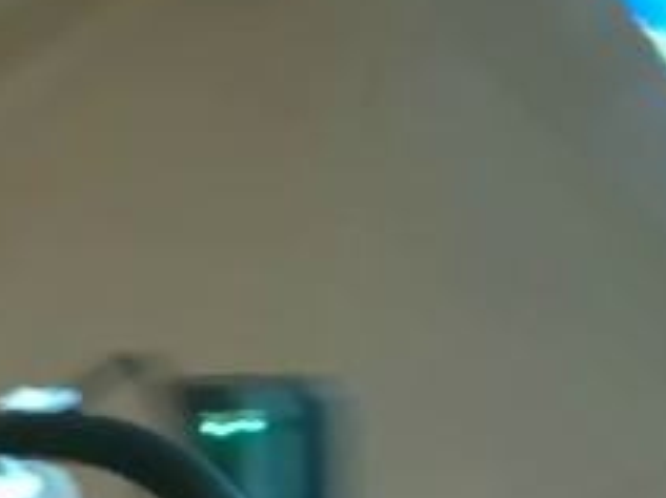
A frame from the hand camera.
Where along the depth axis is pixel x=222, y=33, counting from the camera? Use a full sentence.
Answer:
Looking through the camera, pixel x=222, y=33 is about 0.936 metres away.
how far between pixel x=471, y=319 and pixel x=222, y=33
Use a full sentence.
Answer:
Pixel x=471, y=319 and pixel x=222, y=33 sit about 0.342 metres from each other.
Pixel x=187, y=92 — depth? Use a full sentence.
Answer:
The camera is separated from pixel x=187, y=92 by 0.936 metres.
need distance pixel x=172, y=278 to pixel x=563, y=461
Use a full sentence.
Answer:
The straight-line distance between pixel x=172, y=278 and pixel x=563, y=461 is 0.391 metres.
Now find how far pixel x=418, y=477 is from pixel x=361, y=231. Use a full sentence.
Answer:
In the real scene, pixel x=361, y=231 and pixel x=418, y=477 are separated by 0.229 metres, point to point.
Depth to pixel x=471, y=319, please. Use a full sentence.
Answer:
Pixel x=471, y=319 appears at a camera distance of 0.925 metres.
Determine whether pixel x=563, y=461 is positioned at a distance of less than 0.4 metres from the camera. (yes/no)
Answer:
No.
